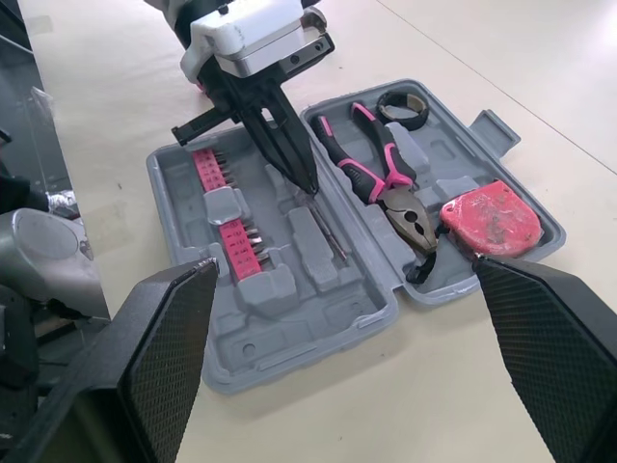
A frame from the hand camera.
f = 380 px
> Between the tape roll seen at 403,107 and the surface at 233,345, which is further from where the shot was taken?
The tape roll seen at 403,107.
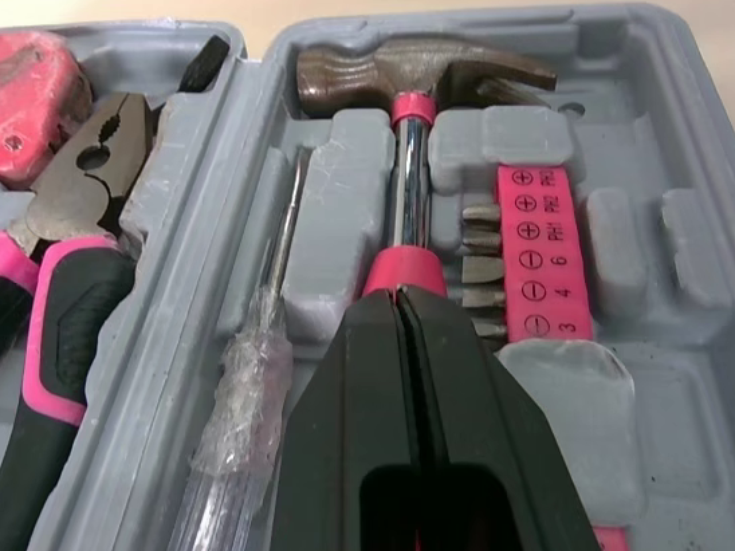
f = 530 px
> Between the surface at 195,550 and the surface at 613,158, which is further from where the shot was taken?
The surface at 613,158.
